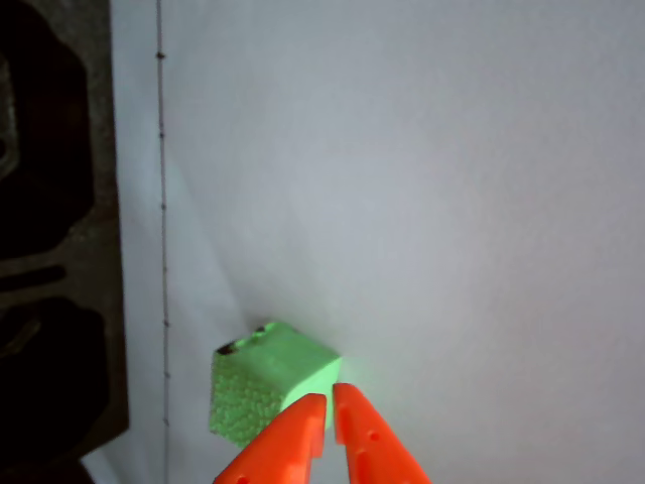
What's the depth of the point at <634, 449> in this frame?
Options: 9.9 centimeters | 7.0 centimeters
9.9 centimeters
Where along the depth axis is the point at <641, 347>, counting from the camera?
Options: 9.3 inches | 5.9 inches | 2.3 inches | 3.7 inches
3.7 inches
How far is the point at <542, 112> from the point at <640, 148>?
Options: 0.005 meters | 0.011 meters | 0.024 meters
0.024 meters
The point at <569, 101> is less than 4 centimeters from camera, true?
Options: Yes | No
No
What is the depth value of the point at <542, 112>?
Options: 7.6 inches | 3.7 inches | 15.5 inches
3.7 inches
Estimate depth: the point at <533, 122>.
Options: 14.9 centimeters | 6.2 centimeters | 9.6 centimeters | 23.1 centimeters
9.6 centimeters
